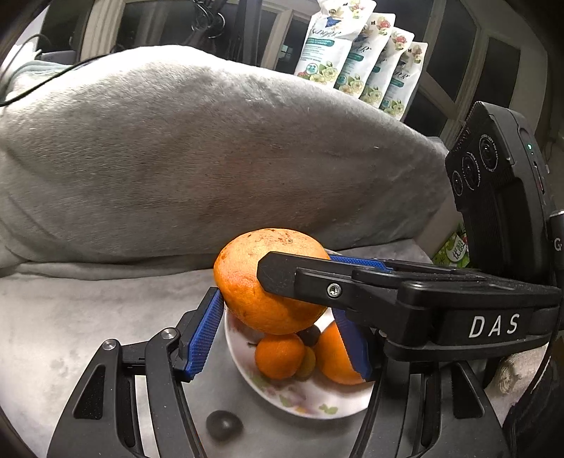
the spot at (180,173) z-depth:
13 cm
camera depth of the spot at (221,371):
15 cm
distance camera to the spot at (194,361):
6 cm
sensor-to-spot at (393,195) distance:
26 cm
